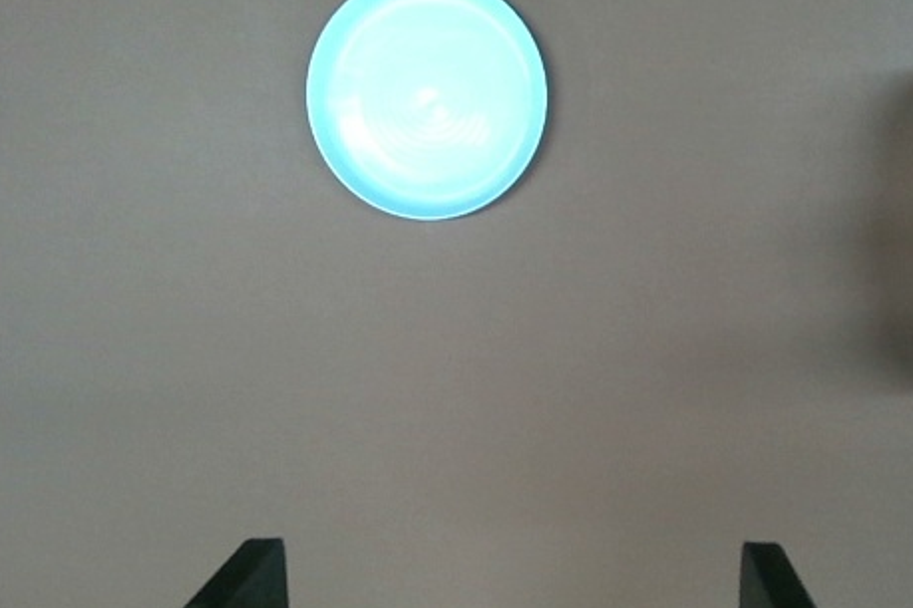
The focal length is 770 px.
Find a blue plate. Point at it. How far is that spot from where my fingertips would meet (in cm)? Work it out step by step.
Where the fingertips would meet: at (512, 585), depth ≈ 16.4 cm
Blue plate: at (424, 72), depth ≈ 59.7 cm
Ahead = object depth − fingertip depth = 59.7 − 16.4 = 43.3 cm
Right of the fingertips ≈ -9.6 cm
Down from the fingertips ≈ -23.5 cm
Distance = √(ahead² + right² + down²) = √(43.3² + (-9.6)² + (-23.5)²) = 50.2 cm
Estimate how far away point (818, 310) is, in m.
0.619
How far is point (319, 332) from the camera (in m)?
0.639
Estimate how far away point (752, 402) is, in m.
0.633
